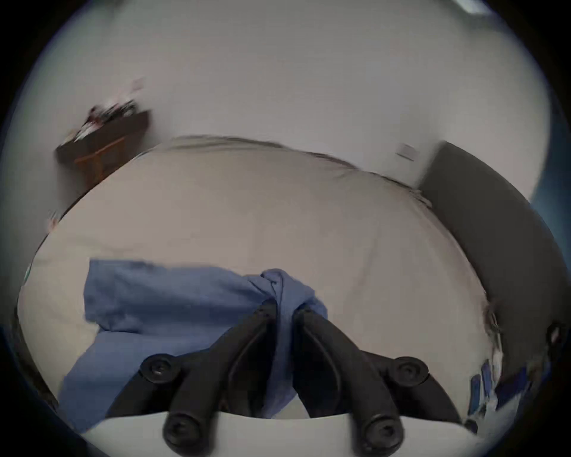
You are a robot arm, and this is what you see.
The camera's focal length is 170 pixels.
Next: the surface at (222, 209) or the surface at (421, 164), which is closer to the camera?
Answer:
the surface at (222, 209)
So which is further, the surface at (420, 193) or the surface at (321, 99)?
Answer:
the surface at (420, 193)
Could you estimate how far the surface at (260, 217) is from the camera, in inches?
Answer:
19 in
distance camera the surface at (359, 300)
(in inches)
Answer:
14 in
What's the z-distance of the surface at (403, 161) from the camera, in inches?
Answer:
40 in
how far apart the surface at (359, 300) and the surface at (321, 99)
(in inches)
Answer:
42 in
